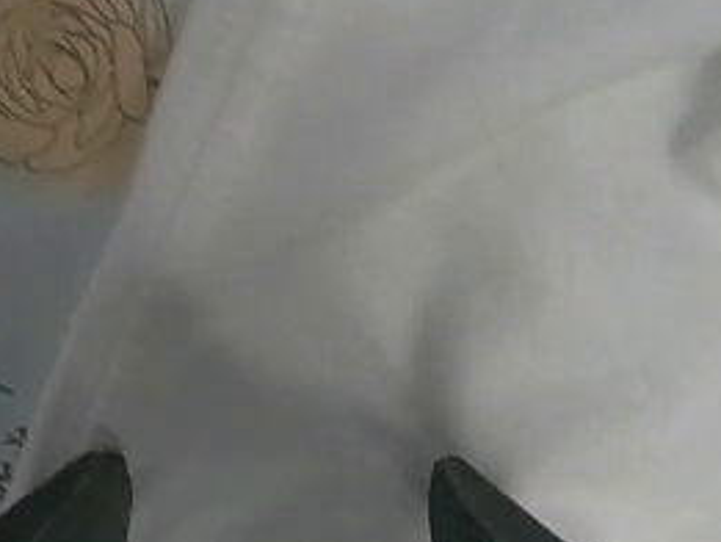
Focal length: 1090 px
Question: Distance of the point at [357, 150] from the lens? Answer in metres. Roughly is fine.
Answer: Along the camera's viewing axis, the point at [357, 150] is 0.13 m out.

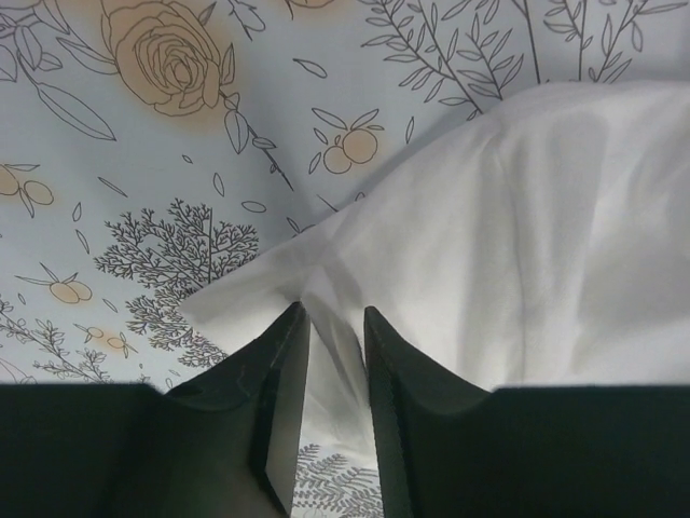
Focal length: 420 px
Question: Distance of the point at [224, 404] from the lens? Answer in metres. Roughly is fine.
Answer: Along the camera's viewing axis, the point at [224, 404] is 0.06 m out.

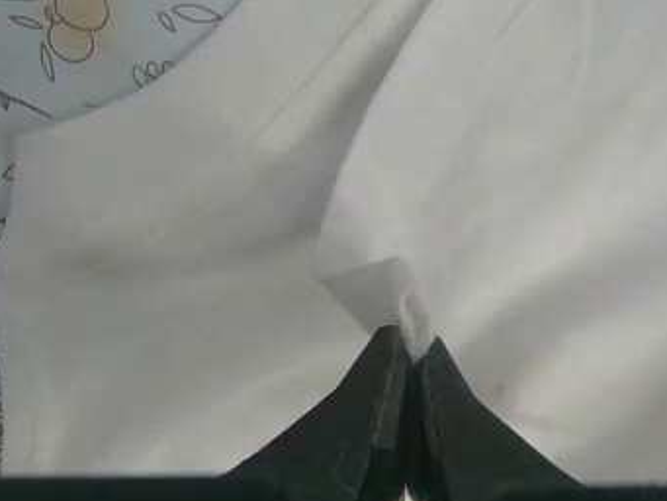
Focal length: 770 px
Question: Distance of the point at [34, 343] from the lens? Answer in metres. Roughly is fine.
Answer: Along the camera's viewing axis, the point at [34, 343] is 0.18 m out.

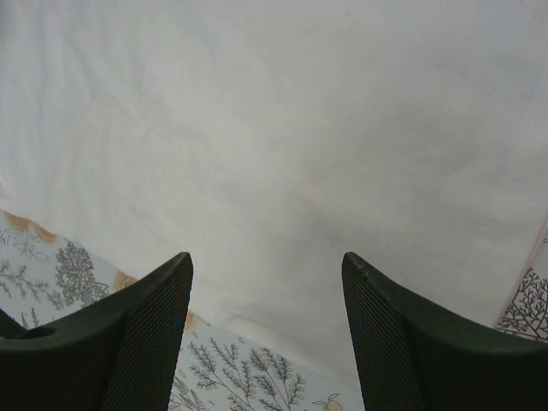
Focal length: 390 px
Question: Distance of the point at [539, 175] from the lens? Answer in metres. Roughly is fine.
Answer: Along the camera's viewing axis, the point at [539, 175] is 0.16 m out.

